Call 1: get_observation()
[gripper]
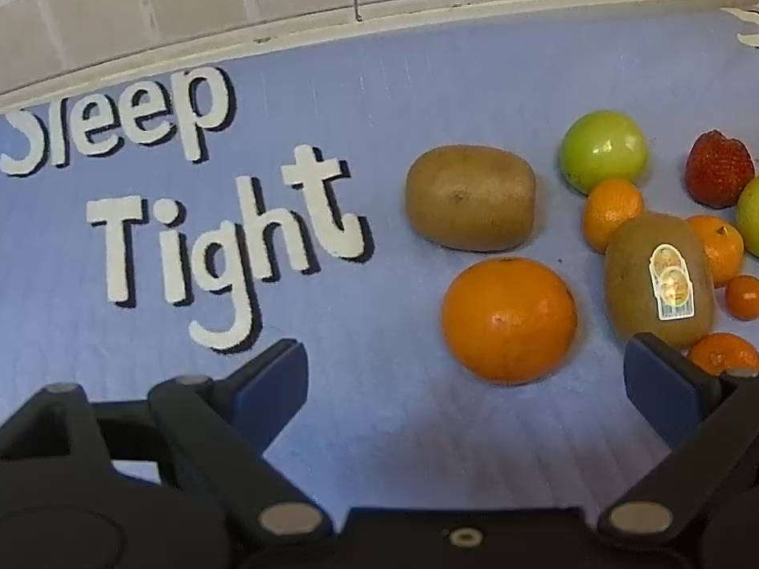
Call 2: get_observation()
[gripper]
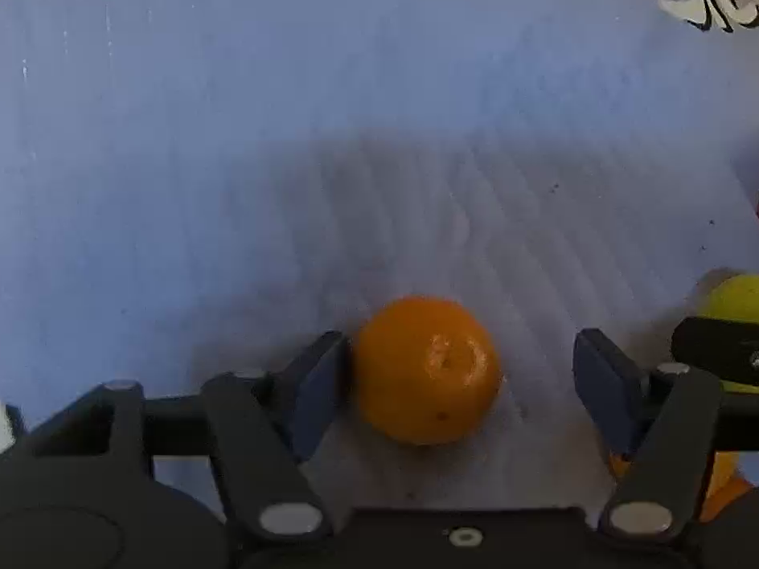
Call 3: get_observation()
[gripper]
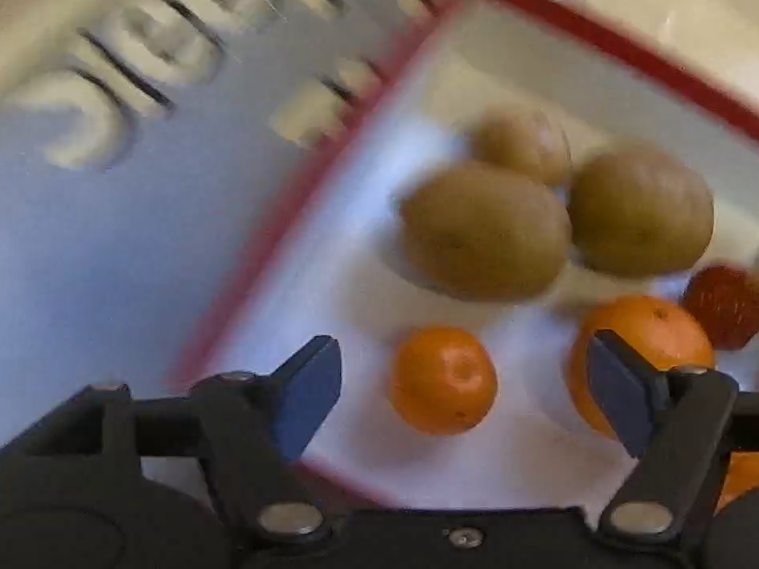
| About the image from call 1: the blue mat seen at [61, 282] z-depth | 27.7 cm |
